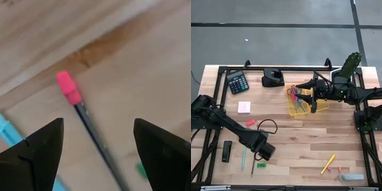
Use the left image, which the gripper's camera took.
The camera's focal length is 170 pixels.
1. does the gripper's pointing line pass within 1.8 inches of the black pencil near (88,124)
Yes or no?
yes
